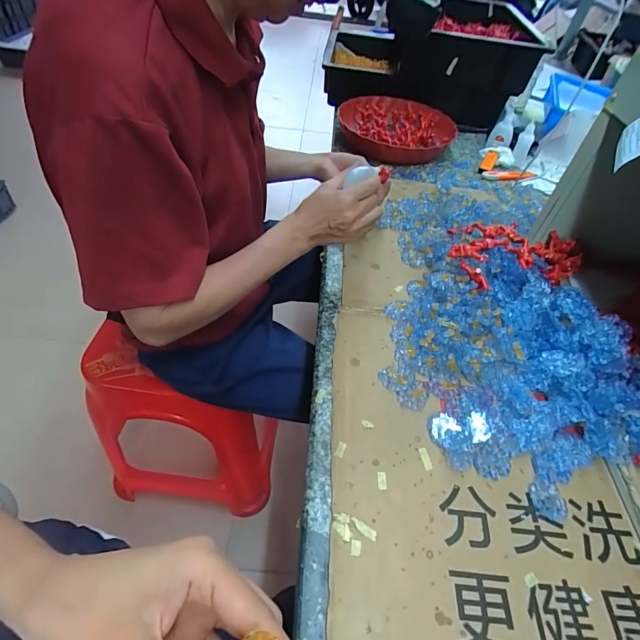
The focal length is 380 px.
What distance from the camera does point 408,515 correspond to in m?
0.334

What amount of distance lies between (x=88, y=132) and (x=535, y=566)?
1.694 ft

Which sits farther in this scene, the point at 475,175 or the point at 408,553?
the point at 475,175

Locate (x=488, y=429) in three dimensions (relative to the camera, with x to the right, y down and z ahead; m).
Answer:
(0.168, 0.109, 0.382)

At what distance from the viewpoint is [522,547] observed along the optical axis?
328 mm

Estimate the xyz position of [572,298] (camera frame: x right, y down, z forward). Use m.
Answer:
(0.296, -0.025, 0.451)

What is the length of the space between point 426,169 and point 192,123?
0.497 metres

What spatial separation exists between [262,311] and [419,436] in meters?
0.377

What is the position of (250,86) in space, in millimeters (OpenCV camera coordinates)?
(-80, -268, 443)

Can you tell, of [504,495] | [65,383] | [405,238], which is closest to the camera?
[504,495]

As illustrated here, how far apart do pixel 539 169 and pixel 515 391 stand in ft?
2.099

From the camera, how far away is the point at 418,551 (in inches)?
12.45

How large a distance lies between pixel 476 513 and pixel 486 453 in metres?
0.058

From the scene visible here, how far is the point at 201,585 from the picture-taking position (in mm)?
178

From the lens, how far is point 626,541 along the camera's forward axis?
340mm

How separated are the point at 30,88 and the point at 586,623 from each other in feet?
2.259

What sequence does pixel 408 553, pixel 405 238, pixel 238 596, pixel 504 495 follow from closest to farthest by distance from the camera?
pixel 238 596
pixel 408 553
pixel 504 495
pixel 405 238

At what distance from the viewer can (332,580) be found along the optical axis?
30.0cm

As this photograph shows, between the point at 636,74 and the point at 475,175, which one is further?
the point at 475,175

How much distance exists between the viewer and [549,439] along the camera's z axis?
0.384 metres

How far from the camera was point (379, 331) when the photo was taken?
468 mm

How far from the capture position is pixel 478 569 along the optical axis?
313mm

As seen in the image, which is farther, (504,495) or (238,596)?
(504,495)
